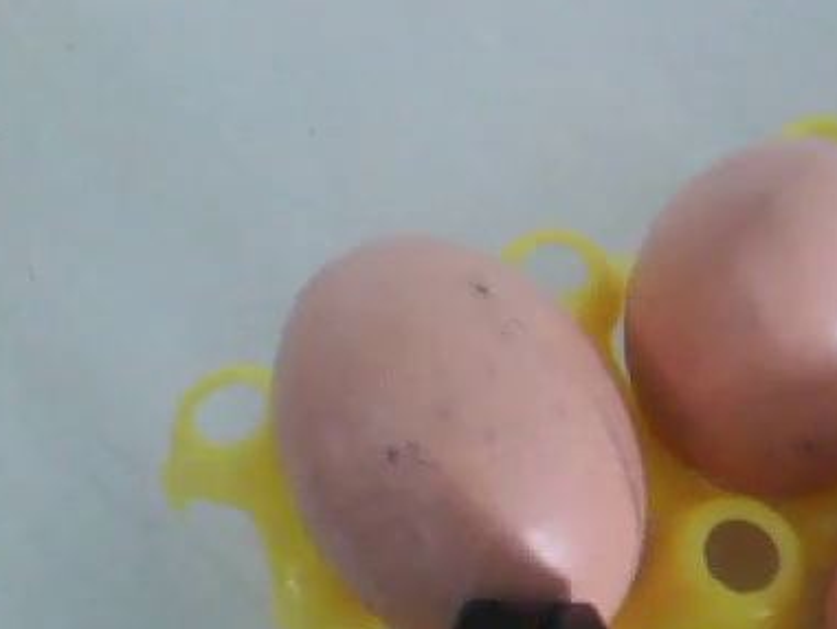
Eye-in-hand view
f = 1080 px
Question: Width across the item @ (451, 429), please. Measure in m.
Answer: To grasp the item @ (451, 429), the gripper must open about 0.042 meters.

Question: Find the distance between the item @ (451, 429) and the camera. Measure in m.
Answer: Measured from the camera, the item @ (451, 429) is 0.119 meters away.

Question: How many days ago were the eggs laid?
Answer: Can't tell from the photo

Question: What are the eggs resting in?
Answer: A yellow tray

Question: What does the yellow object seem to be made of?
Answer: It seems to be made of plastic.

